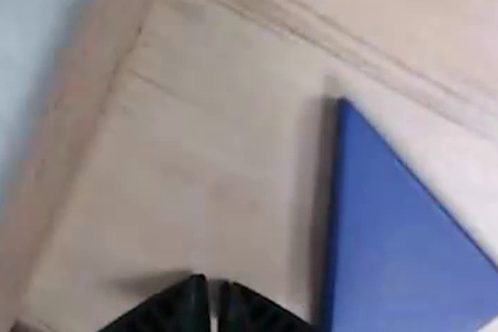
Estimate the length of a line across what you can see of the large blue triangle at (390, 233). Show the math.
Physical size ≈ 2.9 cm
Opposite edges: (323, 293), (433, 196)
Size in the image = √((433 − 323)² + (293 − 196)²) = 147 px
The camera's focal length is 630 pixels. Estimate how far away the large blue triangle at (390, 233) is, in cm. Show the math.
Distance from the camera = focal length × physical size ÷ size in the image = 630 × 2.9 ÷ 147 = 12.4 cm
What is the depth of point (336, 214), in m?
0.12
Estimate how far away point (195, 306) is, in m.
0.12
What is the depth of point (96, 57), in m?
0.12
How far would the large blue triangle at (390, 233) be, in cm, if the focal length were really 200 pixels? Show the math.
Distance from the camera = focal length × physical size ÷ size in the image = 200 × 2.9 ÷ 147 = 3.9 cm
